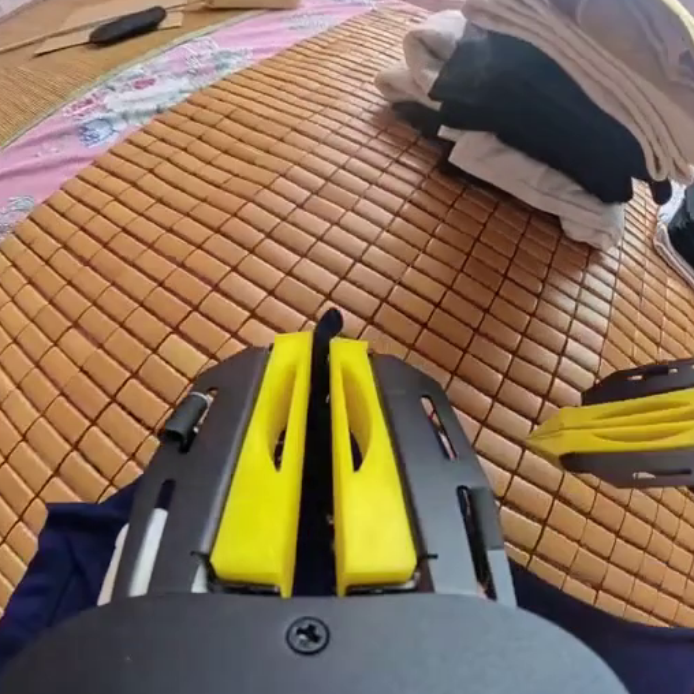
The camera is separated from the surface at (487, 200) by 43.1cm.
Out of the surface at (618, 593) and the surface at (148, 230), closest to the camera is the surface at (618, 593).
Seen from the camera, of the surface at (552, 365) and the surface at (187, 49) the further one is the surface at (187, 49).
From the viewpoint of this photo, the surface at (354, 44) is 58.9cm away.
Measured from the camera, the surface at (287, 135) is 44.4cm away.
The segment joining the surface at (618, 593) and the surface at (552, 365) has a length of 23.0cm.
